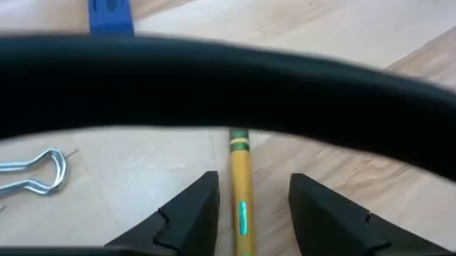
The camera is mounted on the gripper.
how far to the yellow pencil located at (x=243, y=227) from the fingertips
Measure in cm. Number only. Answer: 1.5
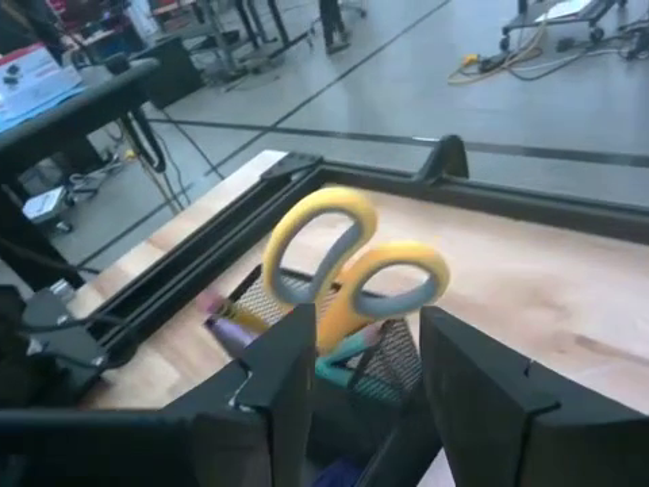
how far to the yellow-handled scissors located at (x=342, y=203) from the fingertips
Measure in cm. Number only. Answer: 7.6
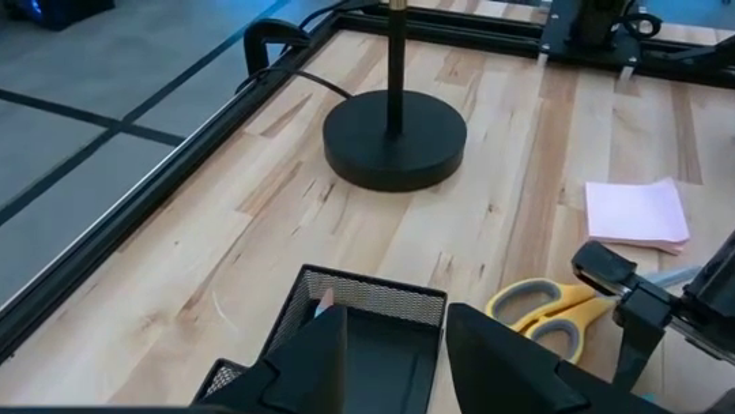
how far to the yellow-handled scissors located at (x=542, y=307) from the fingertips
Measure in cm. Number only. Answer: 26.2
